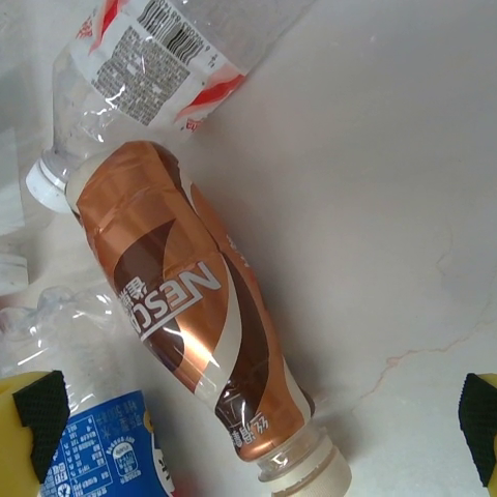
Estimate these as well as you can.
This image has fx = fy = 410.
**Question:** left or right of the gripper, the brown Nescafe bottle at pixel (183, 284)?
**Answer:** Left

**Question:** How far forward until the jaws are level with the brown Nescafe bottle (cm)?
**Answer:** About 6.0 centimeters

